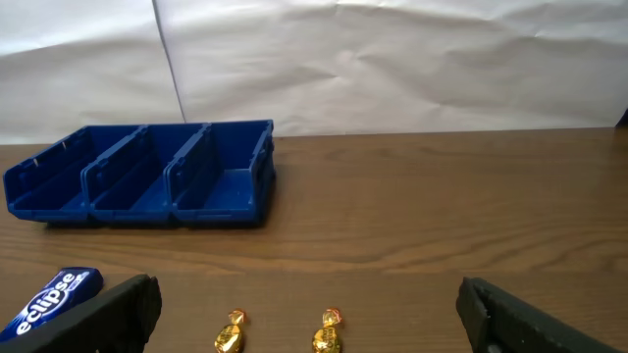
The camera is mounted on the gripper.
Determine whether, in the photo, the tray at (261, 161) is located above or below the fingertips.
above
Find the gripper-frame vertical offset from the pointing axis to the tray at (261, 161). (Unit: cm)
9.5 down
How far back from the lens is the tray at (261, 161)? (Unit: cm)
39.9
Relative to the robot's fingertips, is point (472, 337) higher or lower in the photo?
lower
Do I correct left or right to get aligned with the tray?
left
